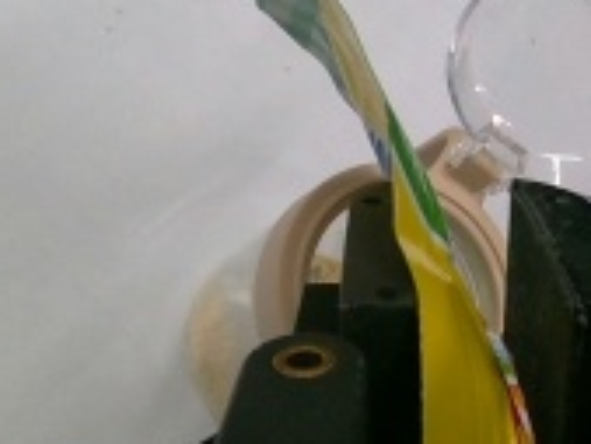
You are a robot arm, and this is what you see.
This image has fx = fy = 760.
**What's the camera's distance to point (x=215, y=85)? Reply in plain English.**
The estimated depth of point (x=215, y=85) from the camera is 31.0 cm.

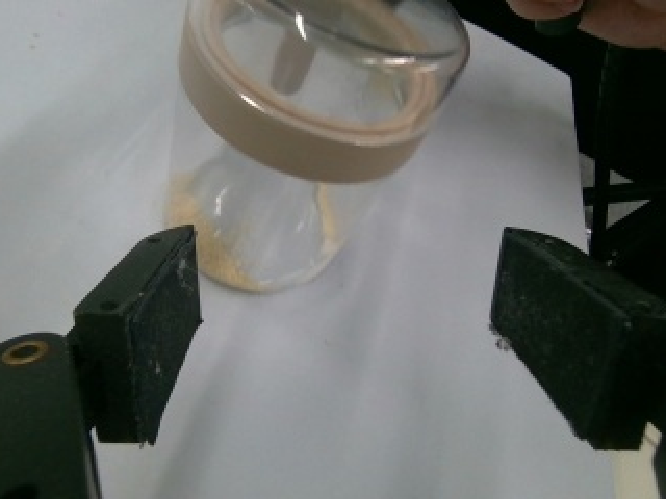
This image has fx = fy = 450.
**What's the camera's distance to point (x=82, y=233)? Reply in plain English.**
The estimated depth of point (x=82, y=233) from the camera is 17.1 cm.

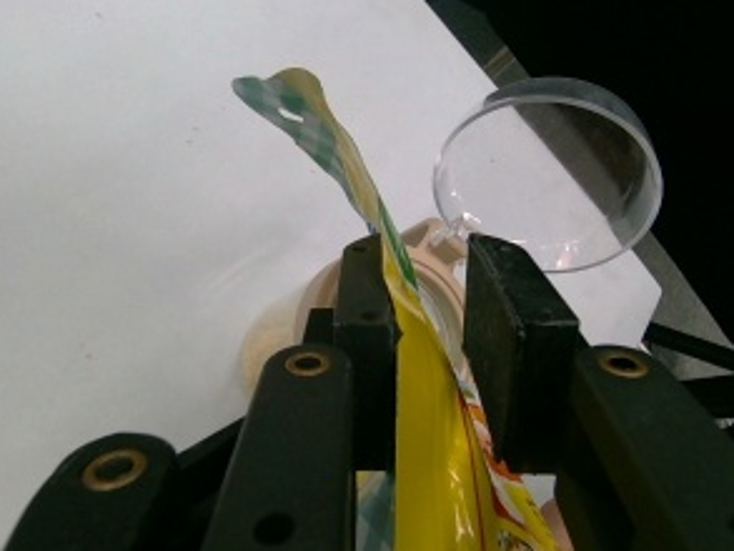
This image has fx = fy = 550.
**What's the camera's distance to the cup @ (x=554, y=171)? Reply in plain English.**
The estimated depth of the cup @ (x=554, y=171) from the camera is 20.7 cm.

